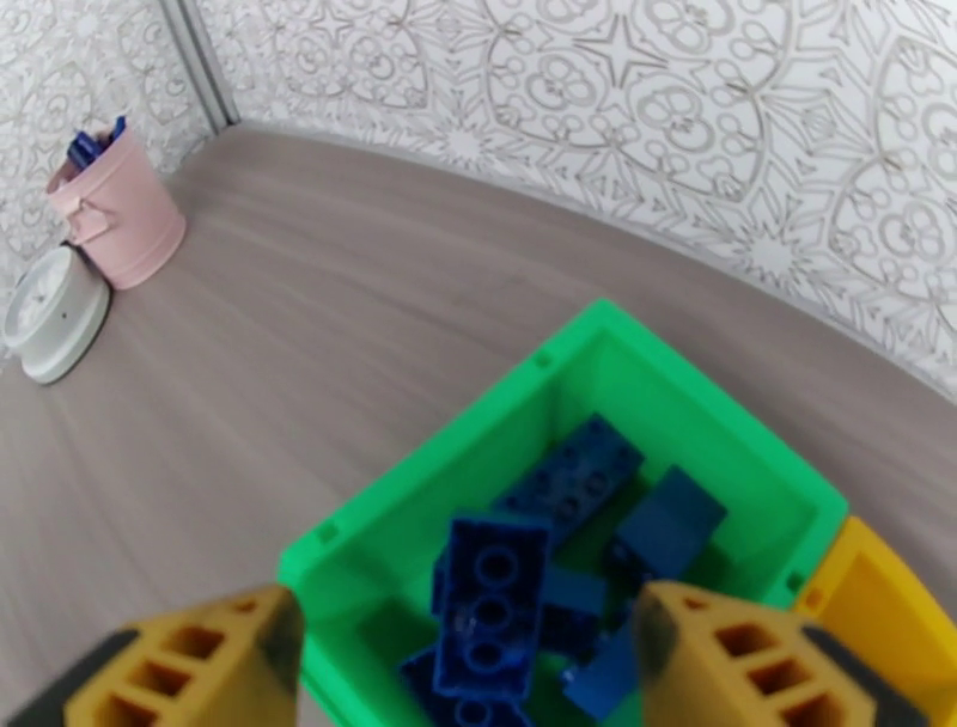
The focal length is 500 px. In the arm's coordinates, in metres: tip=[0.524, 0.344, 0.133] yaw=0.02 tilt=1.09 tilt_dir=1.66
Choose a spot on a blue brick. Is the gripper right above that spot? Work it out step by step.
Blue brick: at (492, 604)
Spot straight below the gripper: (506, 636)
Offset right in the image ≈ -0.005 m
Offset up in the image ≈ 0.011 m
Image right, in the arm's axes = (cos(yaw), sin(yaw)) = (cos(0.02), sin(0.02)) = (1.000, 0.020)
Image up, in the arm's axes = (-sin(yaw), cos(yaw)) = (-0.020, 1.000)
Move = offset right · image right + offset up · image up = -0.005 · (1.000, 0.020) + 0.011 · (-0.020, 1.000) = (-0.005, 0.011) m
Target = tip + move = (0.524, 0.344) + (-0.005, 0.011) = (0.519, 0.355) m
Distance to move = √((-0.005)² + 0.011²) = 0.012 m
Lined up (within 0.02 m)? 0.012 < 0.02, so yes
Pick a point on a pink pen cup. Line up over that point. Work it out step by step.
Pink pen cup: at (113, 211)
Spot straight below the gripper: (506, 636)
Offset right in the image ≈ -0.277 m
Offset up in the image ≈ 0.247 m
Image right, in the arm's axes = (cos(yaw), sin(yaw)) = (cos(0.02), sin(0.02)) = (1.000, 0.020)
Image up, in the arm's axes = (-sin(yaw), cos(yaw)) = (-0.020, 1.000)
Move = offset right · image right + offset up · image up = -0.277 · (1.000, 0.020) + 0.247 · (-0.020, 1.000) = (-0.282, 0.241) m
Target = tip + move = (0.524, 0.344) + (-0.282, 0.241) = (0.242, 0.585) m
Distance to move = √((-0.282)² + 0.241²) = 0.371 m
Lined up before the move (within 0.02 m)? 0.371 ≥ 0.02, so no
